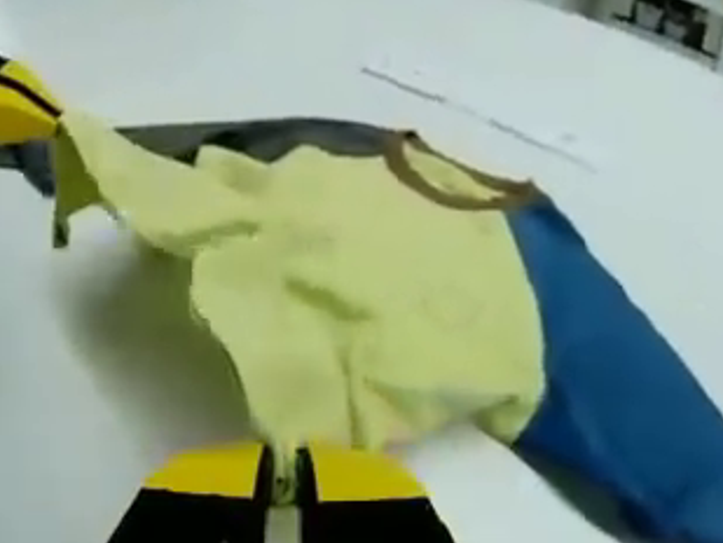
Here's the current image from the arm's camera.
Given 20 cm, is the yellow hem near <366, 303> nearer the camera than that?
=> No.
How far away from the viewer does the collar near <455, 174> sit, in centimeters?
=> Around 40.4 cm.
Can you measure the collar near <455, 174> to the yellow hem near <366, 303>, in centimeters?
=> Around 17.4 cm.
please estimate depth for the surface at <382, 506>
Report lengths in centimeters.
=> Around 8.6 cm.
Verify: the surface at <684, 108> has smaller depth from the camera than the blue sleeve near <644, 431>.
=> No.
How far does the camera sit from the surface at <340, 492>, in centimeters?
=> Around 9.0 cm.
